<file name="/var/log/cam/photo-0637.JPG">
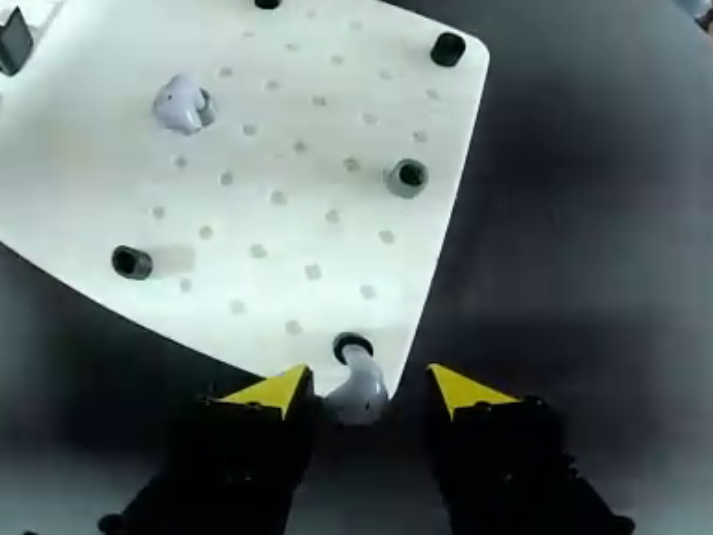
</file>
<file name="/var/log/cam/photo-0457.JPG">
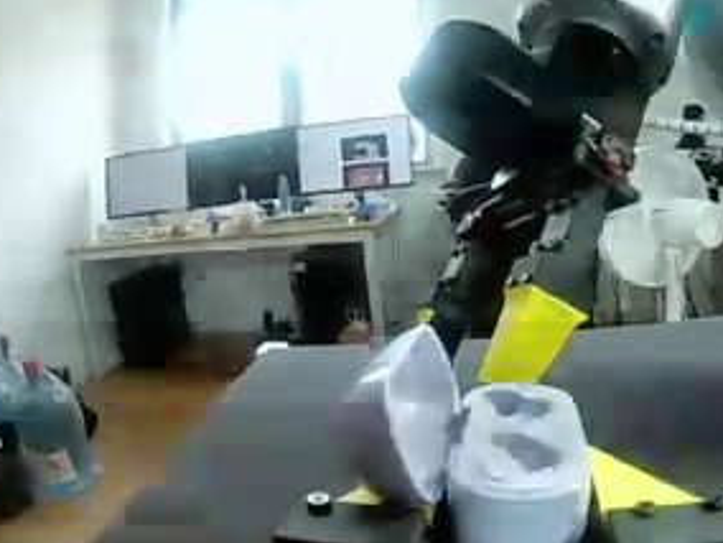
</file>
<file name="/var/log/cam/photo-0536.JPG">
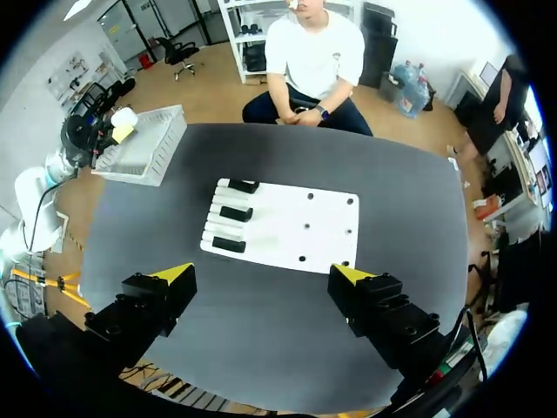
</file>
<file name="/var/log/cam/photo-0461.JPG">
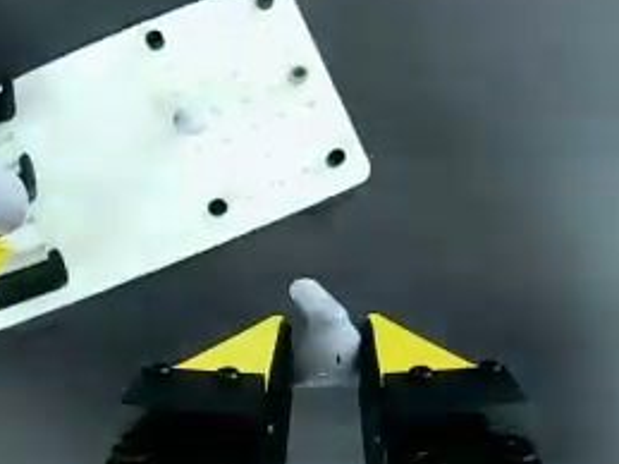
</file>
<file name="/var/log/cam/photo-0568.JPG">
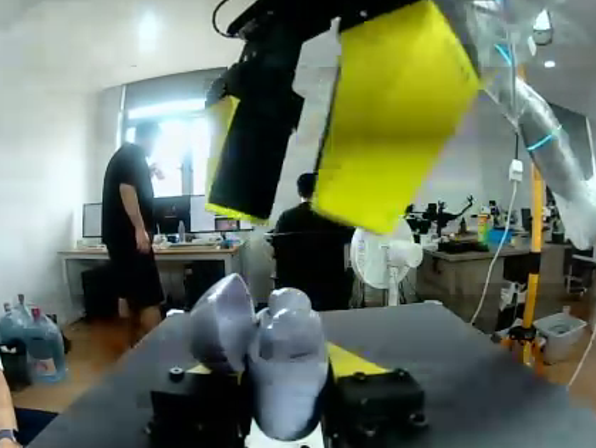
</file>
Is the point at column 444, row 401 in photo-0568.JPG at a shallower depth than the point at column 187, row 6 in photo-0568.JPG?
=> Yes.
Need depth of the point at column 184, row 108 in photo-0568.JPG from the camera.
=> The range from the camera to the point at column 184, row 108 in photo-0568.JPG is 2845 mm.
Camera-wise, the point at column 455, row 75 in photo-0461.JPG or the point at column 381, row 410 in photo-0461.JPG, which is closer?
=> In the comparison between the point at column 455, row 75 in photo-0461.JPG and the point at column 381, row 410 in photo-0461.JPG, the closer to the camera is the point at column 381, row 410 in photo-0461.JPG.
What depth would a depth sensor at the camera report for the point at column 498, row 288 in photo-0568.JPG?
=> The photo places the point at column 498, row 288 in photo-0568.JPG at a depth of 1453 mm.
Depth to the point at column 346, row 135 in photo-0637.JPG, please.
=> The camera is separated from the point at column 346, row 135 in photo-0637.JPG by 136 mm.
